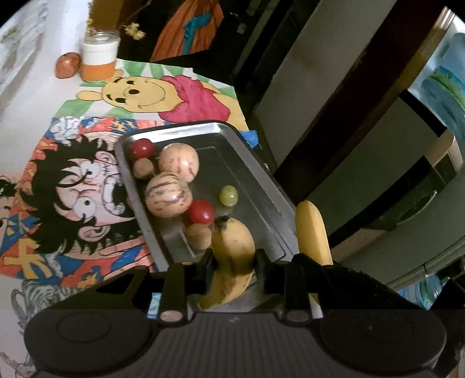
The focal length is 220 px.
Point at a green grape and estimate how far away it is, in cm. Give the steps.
Position in the image: (229, 195)
Endpoints: (228, 185), (228, 206)
Apparent span = 206 − 185 = 21 px
Real span ≈ 2.7 cm
Distance from the camera = focal length × real span ÷ apparent span = 220 × 2.7 ÷ 21 = 28.3 cm
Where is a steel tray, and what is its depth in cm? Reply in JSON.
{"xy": [256, 169], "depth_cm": 33.6}
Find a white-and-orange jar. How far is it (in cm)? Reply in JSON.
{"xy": [99, 61], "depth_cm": 30.7}
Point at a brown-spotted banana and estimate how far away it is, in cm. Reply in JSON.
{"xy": [232, 247], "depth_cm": 13.0}
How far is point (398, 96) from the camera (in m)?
0.53
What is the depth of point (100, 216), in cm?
21.0
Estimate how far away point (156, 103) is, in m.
0.37
